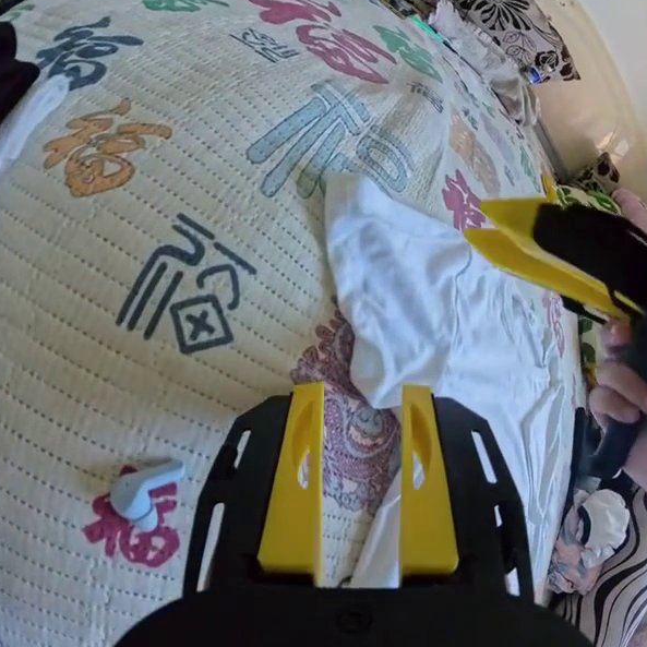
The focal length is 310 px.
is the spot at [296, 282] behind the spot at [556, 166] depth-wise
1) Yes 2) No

2

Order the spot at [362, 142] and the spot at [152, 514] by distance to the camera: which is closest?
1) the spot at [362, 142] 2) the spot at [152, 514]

2

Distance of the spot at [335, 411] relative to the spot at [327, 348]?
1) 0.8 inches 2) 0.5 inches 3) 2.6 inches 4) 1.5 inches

4

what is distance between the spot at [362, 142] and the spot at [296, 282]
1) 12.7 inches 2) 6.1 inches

2

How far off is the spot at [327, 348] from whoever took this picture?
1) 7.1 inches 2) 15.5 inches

1

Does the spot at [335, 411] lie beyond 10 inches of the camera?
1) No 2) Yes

1

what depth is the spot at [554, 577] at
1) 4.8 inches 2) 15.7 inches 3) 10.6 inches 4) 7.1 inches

2

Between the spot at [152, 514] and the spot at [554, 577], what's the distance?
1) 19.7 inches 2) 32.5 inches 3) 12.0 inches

2

